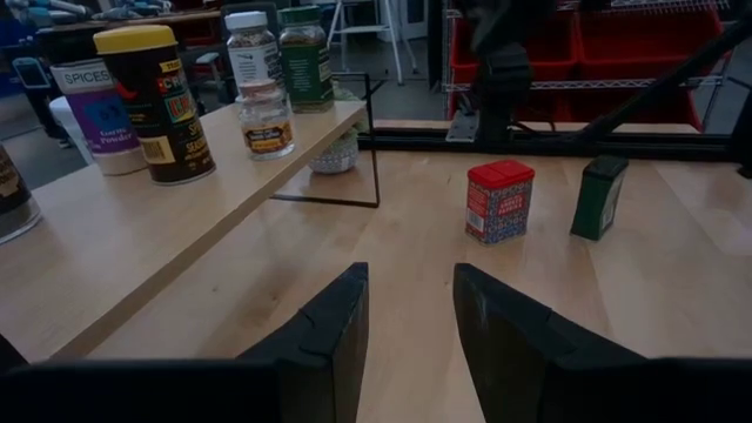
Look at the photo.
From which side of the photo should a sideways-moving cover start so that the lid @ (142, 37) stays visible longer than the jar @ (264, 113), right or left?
right
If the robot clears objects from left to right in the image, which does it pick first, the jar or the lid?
the lid
